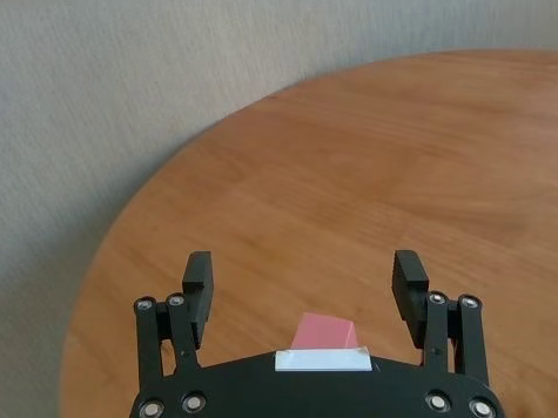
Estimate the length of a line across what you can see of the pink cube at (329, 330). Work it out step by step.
True size ≈ 3.3 cm
Endpoints: (296, 330), (355, 330)
Size in pixels = 355 - 296 = 59 px
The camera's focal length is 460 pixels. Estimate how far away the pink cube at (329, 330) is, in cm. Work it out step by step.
Distance from the camera = focal length * true size / size in pixels = 460 * 3.3 / 59 = 25.7 cm
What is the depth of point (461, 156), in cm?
40.5
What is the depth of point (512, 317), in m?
0.27
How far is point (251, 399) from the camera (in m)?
0.10
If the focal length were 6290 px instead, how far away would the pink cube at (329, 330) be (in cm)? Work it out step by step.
Distance from the camera = focal length * true size / size in pixels = 6290 * 3.3 / 59 = 351.8 cm
